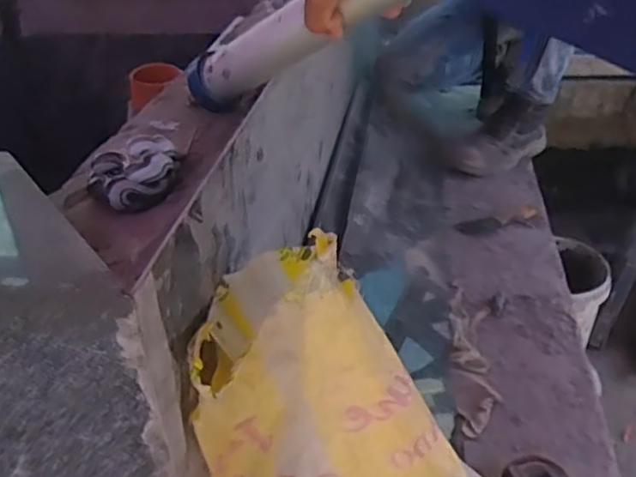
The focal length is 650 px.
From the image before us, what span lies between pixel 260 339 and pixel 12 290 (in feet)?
0.656

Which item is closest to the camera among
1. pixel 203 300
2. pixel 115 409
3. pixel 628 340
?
pixel 115 409

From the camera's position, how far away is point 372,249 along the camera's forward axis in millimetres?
1013

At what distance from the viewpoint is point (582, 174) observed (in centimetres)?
238.2

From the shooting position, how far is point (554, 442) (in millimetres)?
793

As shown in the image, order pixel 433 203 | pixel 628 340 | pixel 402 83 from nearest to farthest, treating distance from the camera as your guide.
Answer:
pixel 433 203 → pixel 402 83 → pixel 628 340

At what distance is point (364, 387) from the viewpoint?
1.544ft

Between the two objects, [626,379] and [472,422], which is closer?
[472,422]

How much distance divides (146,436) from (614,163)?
2.267 meters

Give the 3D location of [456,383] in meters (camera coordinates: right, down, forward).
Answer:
(0.188, 0.197, 0.878)

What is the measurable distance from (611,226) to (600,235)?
0.172ft

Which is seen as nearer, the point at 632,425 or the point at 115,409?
the point at 115,409

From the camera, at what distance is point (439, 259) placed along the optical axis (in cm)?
111.5

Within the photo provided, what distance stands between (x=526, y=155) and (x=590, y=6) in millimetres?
1156

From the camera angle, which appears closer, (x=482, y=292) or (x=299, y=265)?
(x=299, y=265)

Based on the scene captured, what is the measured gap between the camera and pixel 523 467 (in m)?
0.727

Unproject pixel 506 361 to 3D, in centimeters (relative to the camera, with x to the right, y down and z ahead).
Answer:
(26.6, 17.4, 91.1)

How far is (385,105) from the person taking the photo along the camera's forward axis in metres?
1.565

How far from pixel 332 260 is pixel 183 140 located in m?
0.306

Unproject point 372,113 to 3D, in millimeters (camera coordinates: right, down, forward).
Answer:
(127, -288, 1490)

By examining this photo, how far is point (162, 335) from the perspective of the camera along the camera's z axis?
0.447 metres

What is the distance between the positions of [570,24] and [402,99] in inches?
49.48

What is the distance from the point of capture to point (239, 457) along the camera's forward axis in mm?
570
